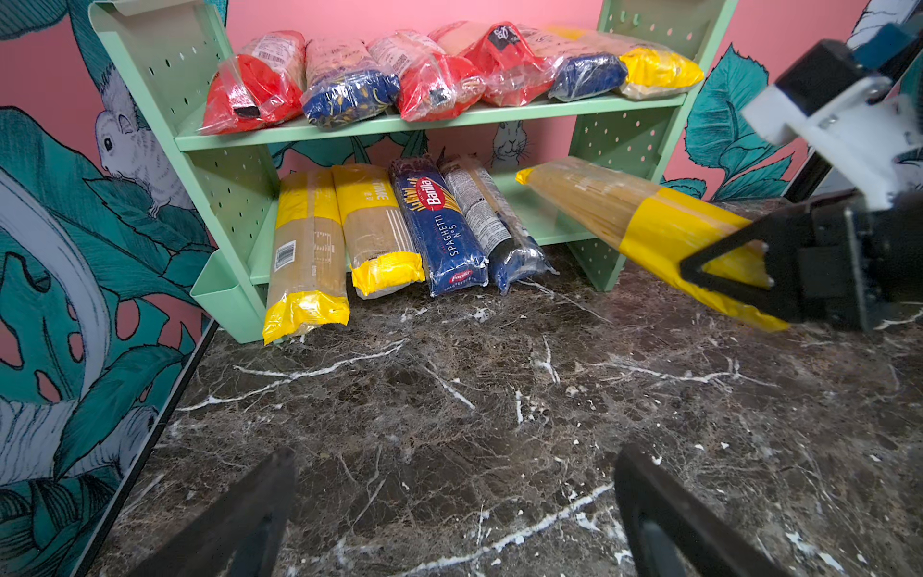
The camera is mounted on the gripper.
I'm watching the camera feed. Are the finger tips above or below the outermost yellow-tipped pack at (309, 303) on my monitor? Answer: The finger tips appear below the outermost yellow-tipped pack at (309, 303) in the image.
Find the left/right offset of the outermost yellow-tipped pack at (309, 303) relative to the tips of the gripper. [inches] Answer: Taken left-right from the claw, the outermost yellow-tipped pack at (309, 303) is located 5 inches to the left.
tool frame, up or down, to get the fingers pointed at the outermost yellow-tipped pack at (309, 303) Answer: In gripper coordinates, the vertical direction toward the outermost yellow-tipped pack at (309, 303) is down.
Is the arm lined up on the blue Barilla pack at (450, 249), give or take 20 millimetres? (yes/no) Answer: No.
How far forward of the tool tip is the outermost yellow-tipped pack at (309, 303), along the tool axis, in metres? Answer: In the pointing direction, the distance still to close between the jaws and the outermost yellow-tipped pack at (309, 303) is 0.21 metres.
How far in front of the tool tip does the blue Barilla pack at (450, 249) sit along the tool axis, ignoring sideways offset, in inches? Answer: Counting only the direction the gripper points, the blue Barilla pack at (450, 249) is ahead of the jaw tips by 10 inches.
